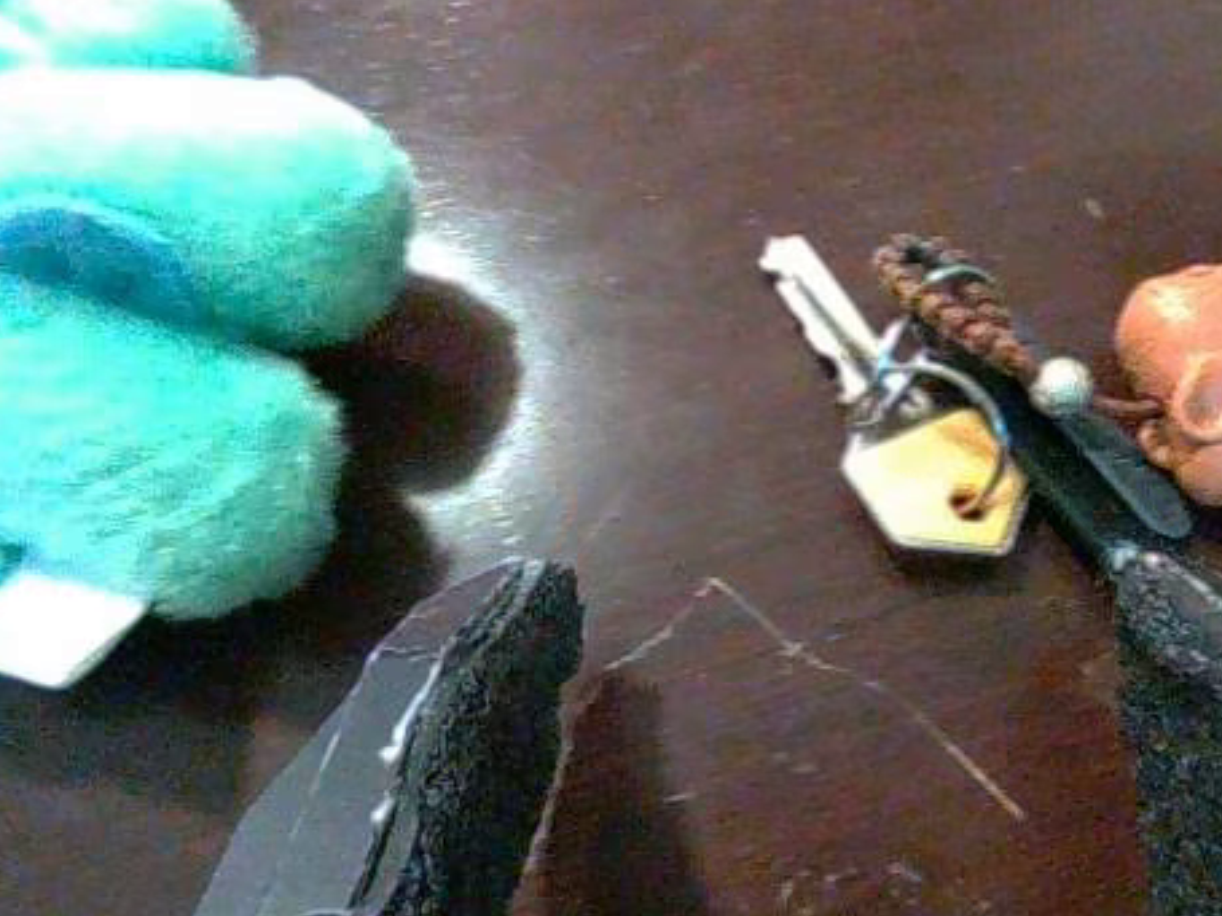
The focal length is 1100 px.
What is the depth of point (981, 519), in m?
0.128
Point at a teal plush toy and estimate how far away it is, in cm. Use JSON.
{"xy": [100, 213], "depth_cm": 10.9}
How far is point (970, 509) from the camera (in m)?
0.128
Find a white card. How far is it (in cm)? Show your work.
Position in the image: (41, 629)
Edges: (18, 678), (46, 577)
Size in pixels = sqrt((46 - 18)^2 + (678 - 577)^2) = 105 px
Real size: about 1.1 cm
Distance from the camera = focal length * real size / size in pixels = 1100 * 1.1 / 105 = 11.5 cm
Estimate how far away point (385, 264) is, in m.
0.129
